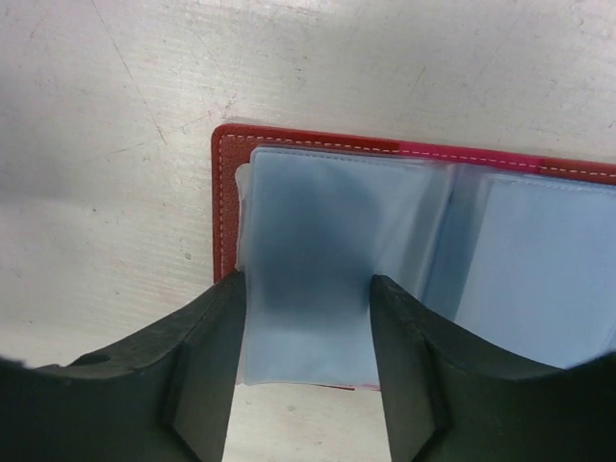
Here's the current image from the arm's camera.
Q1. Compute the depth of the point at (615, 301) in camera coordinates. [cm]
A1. 13.8

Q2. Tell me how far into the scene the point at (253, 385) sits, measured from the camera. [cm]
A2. 16.6

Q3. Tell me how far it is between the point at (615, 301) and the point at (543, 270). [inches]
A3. 1.1

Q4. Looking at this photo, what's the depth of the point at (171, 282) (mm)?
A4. 162

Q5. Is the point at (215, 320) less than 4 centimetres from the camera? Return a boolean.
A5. false

